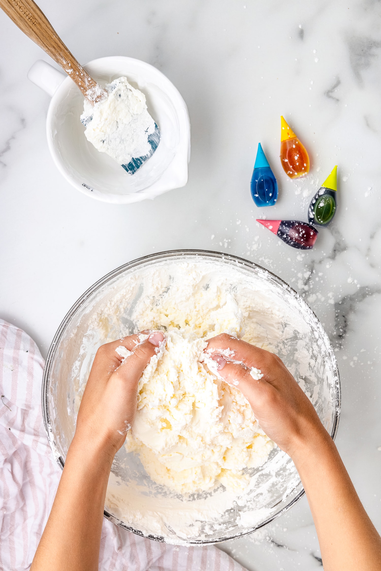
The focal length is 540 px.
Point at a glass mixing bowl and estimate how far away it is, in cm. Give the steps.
Position in the image: (129, 467)
Endpoints: (58, 330), (332, 437)
Size in the image = sqrt((332 - 58)**2 + (437 - 330)**2) = 294 px
Physical size ~ 25.0 cm
Distance = focal length * physical size / size in the image = 540 * 25.0 / 294 = 45.9 cm
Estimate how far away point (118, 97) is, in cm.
44.8
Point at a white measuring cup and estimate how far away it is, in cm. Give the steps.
Position in the image: (99, 163)
Endpoints: (28, 73), (187, 180)
Size in the image = sqrt((187 - 28)**2 + (180 - 73)**2) = 192 px
Physical size ~ 16.3 cm
Distance = focal length * physical size / size in the image = 540 * 16.3 / 192 = 45.8 cm
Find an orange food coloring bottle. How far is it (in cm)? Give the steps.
Position in the image: (292, 153)
Endpoints: (281, 116), (300, 176)
Size in the image = sqrt((300 - 281)**2 + (176 - 116)**2) = 63 px
Physical size ~ 5.6 cm
Distance = focal length * physical size / size in the image = 540 * 5.6 / 63 = 48.0 cm
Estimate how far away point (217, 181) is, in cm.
49.6
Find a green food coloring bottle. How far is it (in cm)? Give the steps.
Position in the image: (324, 202)
Endpoints: (316, 225), (336, 165)
Size in the image = sqrt((336 - 316)**2 + (225 - 165)**2) = 63 px
Physical size ~ 5.7 cm
Distance = focal length * physical size / size in the image = 540 * 5.7 / 63 = 48.9 cm
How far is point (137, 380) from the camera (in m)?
0.406
